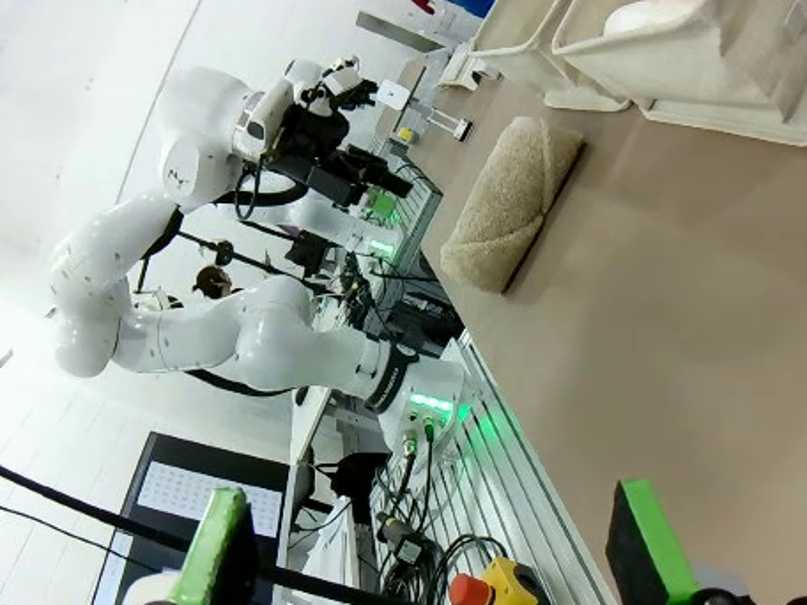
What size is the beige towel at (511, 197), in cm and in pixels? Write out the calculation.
True size ≈ 20.1 cm
Edges: (467, 283), (548, 126)
Size in pixels = √((548 − 467)² + (283 − 126)²) = 177 px
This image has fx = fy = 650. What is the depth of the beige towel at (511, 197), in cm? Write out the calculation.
Distance from the camera = focal length × true size / size in pixels = 650 × 20.1 / 177 = 73.8 cm
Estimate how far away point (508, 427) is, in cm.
93.4
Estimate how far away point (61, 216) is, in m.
4.291
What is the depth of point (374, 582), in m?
1.171
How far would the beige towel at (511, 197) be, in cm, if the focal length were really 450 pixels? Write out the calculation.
Distance from the camera = focal length × true size / size in pixels = 450 × 20.1 / 177 = 51.1 cm
